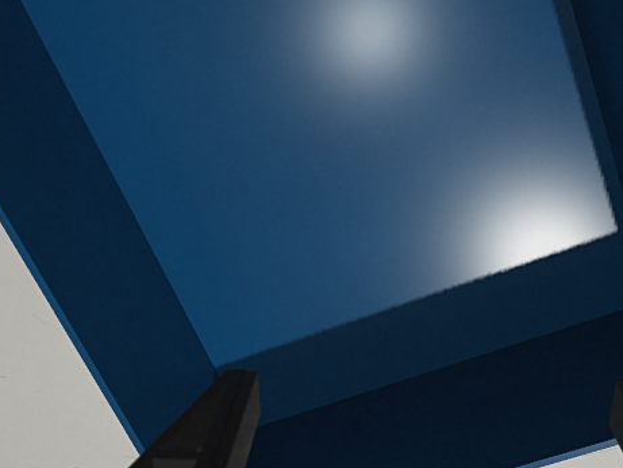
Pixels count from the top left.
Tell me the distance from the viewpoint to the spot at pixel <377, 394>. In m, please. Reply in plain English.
The spot at pixel <377, 394> is at a depth of 0.329 m.
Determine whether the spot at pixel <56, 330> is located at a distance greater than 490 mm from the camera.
No
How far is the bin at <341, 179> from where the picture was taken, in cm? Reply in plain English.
The distance from the camera to the bin at <341, 179> is 29.9 cm.
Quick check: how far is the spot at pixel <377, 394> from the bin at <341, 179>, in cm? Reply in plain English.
The actual distance between the spot at pixel <377, 394> and the bin at <341, 179> is close to 11.1 cm.
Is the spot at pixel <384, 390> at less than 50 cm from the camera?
Yes
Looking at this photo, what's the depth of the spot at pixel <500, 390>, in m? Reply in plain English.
From the lens, the spot at pixel <500, 390> is about 0.290 m away.
